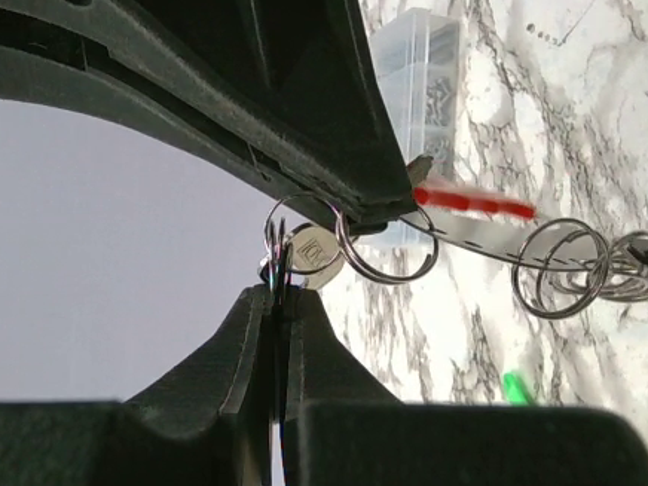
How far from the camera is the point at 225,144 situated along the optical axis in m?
0.137

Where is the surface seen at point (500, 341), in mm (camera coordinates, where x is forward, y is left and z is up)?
(431, -129, -72)

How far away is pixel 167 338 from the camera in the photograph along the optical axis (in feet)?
2.279

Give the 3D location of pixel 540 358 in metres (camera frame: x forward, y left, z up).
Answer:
(0.392, -0.144, -0.077)

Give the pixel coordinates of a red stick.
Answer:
(470, 201)

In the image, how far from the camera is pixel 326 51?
131 millimetres

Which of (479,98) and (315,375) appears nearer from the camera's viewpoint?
(315,375)

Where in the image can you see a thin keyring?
(275,265)

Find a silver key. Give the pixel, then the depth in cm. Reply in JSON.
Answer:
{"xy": [317, 254], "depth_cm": 14.4}

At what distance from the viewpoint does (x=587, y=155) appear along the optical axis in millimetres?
360

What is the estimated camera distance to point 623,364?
33.1 cm

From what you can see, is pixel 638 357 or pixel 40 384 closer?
pixel 638 357

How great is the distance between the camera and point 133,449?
0.137ft

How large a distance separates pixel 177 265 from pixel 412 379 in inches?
13.10

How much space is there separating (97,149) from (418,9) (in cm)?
43.7

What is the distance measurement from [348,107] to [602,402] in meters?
0.295

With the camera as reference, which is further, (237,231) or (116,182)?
(237,231)

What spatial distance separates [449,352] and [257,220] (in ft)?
1.206

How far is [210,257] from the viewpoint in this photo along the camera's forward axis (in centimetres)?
74.0

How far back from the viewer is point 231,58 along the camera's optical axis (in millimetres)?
121
